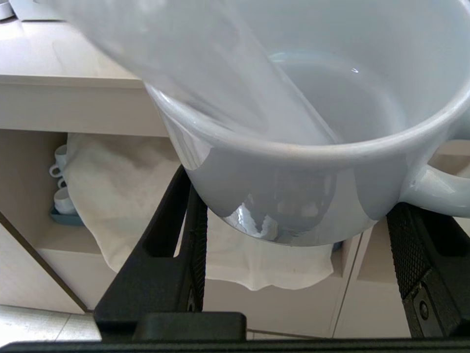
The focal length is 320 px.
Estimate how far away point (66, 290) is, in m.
0.96
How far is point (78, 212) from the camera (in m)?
0.80
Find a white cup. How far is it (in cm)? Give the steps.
Location: (57, 168)
Endpoints: (54, 177), (64, 144)
Size in the image = √((64 − 54)² + (177 − 144)²) = 34 px
Real size ≈ 9.8 cm
Distance = focal length × real size / size in the image = 320 × 9.8 / 34 = 92.2 cm
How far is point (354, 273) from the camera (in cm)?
73.0
